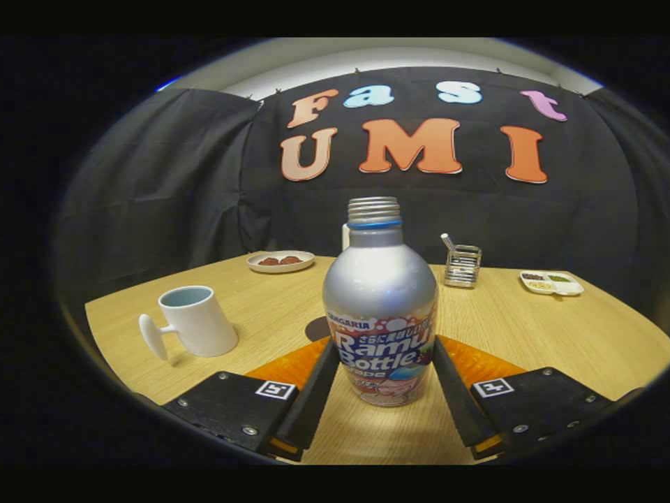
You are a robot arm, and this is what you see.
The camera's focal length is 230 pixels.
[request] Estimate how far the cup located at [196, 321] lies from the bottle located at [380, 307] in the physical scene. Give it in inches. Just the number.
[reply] 9.1
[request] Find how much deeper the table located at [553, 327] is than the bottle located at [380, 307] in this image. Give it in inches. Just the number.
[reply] 4.5
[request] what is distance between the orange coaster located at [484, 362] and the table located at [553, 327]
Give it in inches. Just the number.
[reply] 11.9
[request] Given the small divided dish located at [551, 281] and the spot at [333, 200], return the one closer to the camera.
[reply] small divided dish located at [551, 281]
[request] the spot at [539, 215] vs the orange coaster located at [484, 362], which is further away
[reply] spot at [539, 215]
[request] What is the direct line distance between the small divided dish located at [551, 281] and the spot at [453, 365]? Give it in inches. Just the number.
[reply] 22.6
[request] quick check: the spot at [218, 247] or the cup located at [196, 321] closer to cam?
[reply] cup located at [196, 321]
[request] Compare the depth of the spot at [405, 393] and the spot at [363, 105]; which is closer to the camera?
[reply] spot at [405, 393]
